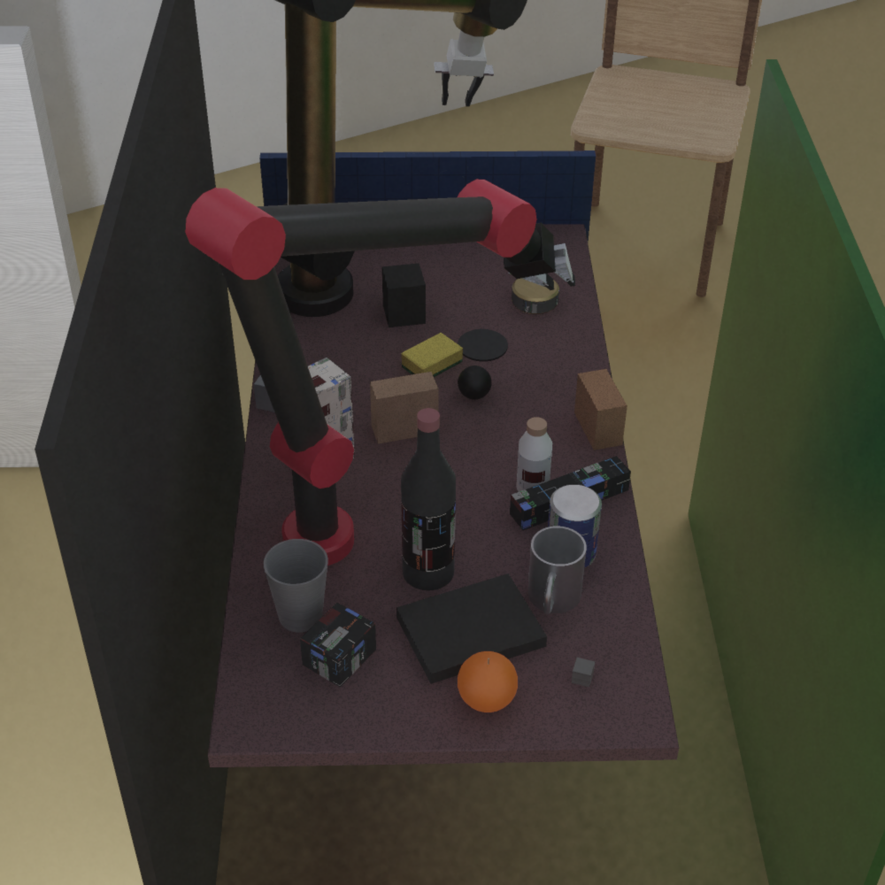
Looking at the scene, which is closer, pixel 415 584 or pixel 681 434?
pixel 415 584

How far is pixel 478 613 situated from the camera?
1.98m

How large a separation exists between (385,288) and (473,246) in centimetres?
28.7

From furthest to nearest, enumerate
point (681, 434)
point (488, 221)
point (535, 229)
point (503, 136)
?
point (503, 136), point (681, 434), point (535, 229), point (488, 221)

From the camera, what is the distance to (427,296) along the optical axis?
2.58 metres

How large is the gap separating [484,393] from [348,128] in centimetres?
249.0

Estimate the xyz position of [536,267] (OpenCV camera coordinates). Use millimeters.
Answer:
(139, -259, 2088)

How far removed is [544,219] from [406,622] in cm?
107.3

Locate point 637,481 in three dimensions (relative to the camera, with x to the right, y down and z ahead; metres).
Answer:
(0.472, 0.095, 3.415)

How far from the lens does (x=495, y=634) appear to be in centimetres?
195.1

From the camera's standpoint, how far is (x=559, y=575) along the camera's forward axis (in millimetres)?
1958

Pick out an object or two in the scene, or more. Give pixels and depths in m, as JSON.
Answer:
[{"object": "can", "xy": [534, 296], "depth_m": 2.521}, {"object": "cube", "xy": [582, 672], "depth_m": 1.899}]

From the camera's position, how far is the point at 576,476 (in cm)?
216.1

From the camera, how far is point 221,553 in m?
2.73

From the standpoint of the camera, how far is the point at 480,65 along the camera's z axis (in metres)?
2.54

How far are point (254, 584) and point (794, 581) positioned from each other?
94.7 cm

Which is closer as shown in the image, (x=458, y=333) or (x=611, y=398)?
(x=611, y=398)

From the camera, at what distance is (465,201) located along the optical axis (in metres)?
1.91
